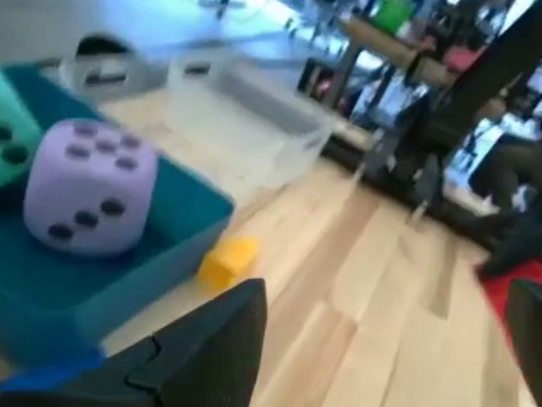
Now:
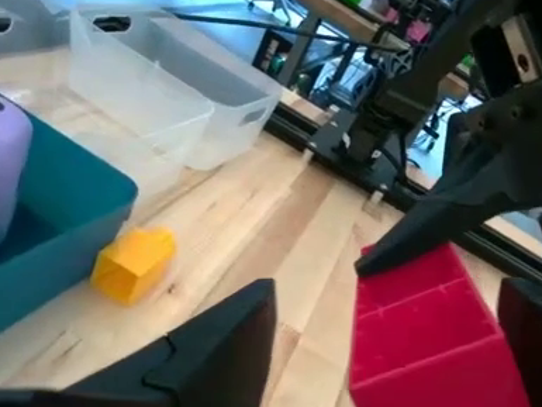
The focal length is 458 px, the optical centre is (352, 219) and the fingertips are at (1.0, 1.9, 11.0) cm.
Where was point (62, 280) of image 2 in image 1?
[180, 275]
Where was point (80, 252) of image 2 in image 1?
[194, 254]
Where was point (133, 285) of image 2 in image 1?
[228, 280]
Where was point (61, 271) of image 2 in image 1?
[180, 267]
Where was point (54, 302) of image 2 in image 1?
[175, 290]
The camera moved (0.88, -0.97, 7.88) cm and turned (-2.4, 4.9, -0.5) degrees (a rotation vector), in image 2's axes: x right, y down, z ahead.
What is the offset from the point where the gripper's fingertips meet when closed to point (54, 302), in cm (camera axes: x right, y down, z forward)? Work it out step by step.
Same point in image 1: (175, 290)
Lens distortion: small
With the camera's turn undone = (175, 290) rotated by (2.4, -4.9, 0.5) degrees = (129, 271)
Shift in x = 129 - 54 = 75 px
Pixels from centre = 129 - 352 = -223 px
Depth = (focal length × move right - pixels from centre × move ahead) / shift = (458 × 0.88 - (-223) × 7.88) / 75 = (403.04 - (-1757.24)) / 75 = 2160.28 / 75 = 28.8 cm
Right of the camera ≈ -19.0 cm
Down from the camera ≈ 5.2 cm
Offset = (right, down, depth) - fingertips = (-19.0, 5.2, 28.8) - (1.0, 1.9, 11.0) = (-20.0, 3.3, 17.8) cm
If I closed now, would that point be between the fingertips? no
